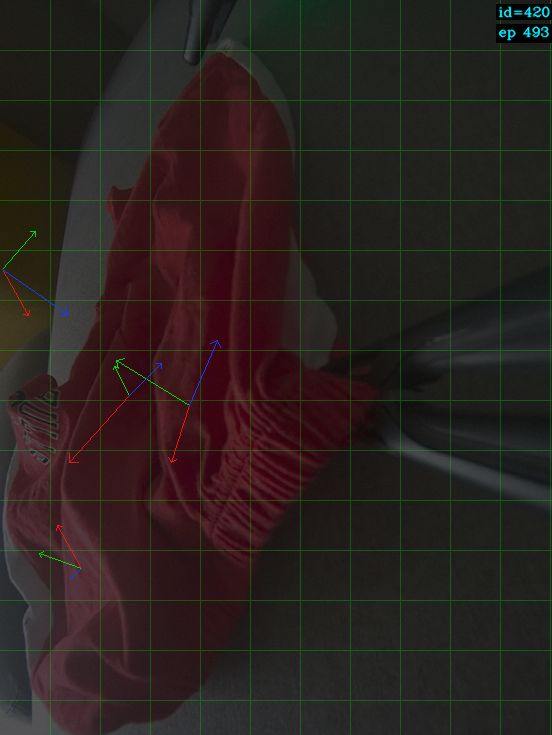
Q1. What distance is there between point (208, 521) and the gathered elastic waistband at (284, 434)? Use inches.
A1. approx. 1.6 in

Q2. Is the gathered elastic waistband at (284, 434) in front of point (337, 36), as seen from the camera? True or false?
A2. true

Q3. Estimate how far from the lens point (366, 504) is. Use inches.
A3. approx. 4.8 in

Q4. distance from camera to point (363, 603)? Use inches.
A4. approx. 4.4 in

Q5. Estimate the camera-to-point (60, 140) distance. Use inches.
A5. approx. 28.6 in

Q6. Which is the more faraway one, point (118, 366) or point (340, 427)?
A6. point (118, 366)

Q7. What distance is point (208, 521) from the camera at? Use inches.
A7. approx. 4.0 in

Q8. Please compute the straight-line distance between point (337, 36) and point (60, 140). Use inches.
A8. approx. 27.9 in

